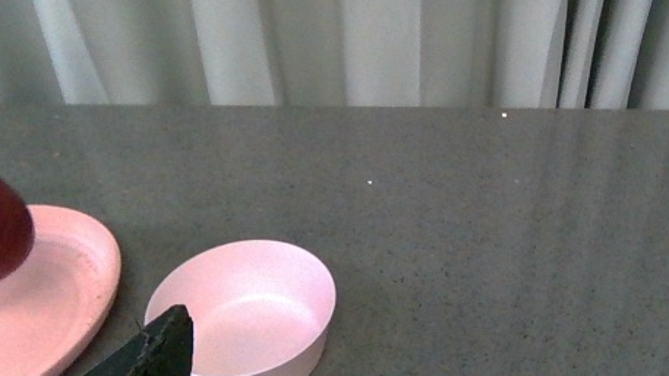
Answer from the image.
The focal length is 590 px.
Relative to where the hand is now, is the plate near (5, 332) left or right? Left
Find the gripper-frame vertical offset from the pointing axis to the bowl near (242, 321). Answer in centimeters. Down by 22.0 centimeters
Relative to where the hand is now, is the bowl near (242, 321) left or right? Left
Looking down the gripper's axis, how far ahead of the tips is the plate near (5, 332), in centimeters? 22.7 centimeters
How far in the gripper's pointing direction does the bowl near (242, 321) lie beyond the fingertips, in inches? 9.4 inches
